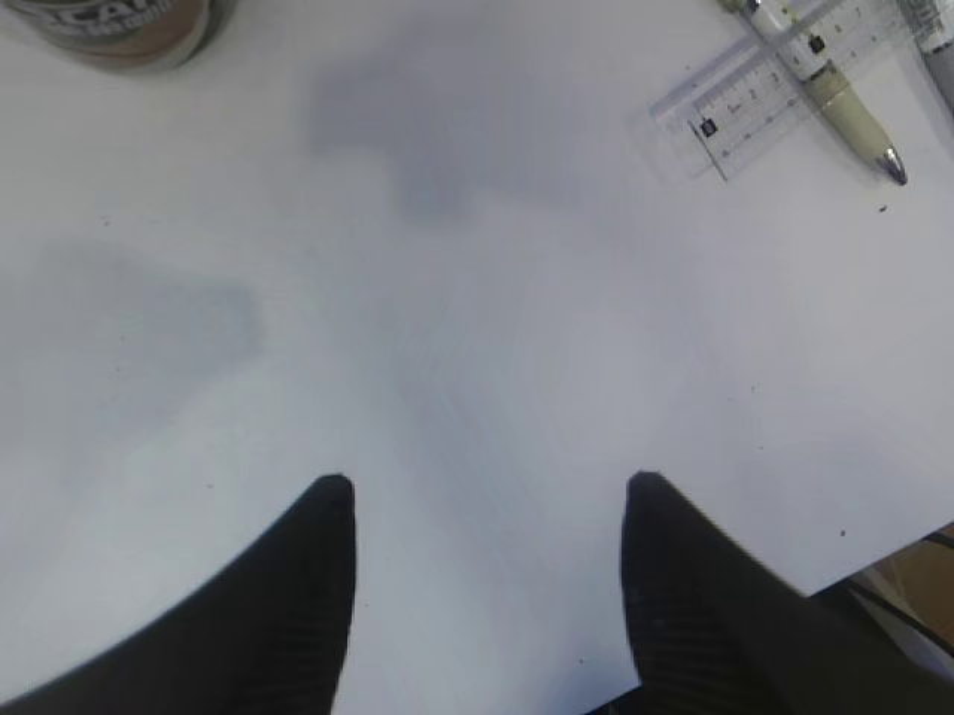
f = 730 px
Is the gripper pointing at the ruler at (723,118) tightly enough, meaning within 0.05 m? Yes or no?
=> No.
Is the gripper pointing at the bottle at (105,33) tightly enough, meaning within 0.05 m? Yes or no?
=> No.
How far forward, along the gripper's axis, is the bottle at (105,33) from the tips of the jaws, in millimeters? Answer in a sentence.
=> Along the tool axis, the bottle at (105,33) sits beyond the tool tip by 99 mm.
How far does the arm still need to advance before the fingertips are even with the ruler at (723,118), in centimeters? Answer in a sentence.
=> Along where the gripper points, the separation between its tips and the ruler at (723,118) is 17.5 cm.
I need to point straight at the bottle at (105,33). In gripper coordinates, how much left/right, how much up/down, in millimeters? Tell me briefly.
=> It's 96 mm to the left and 77 mm up.
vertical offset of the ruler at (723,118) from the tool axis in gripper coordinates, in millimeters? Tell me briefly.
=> The gripper should go 50 mm up.
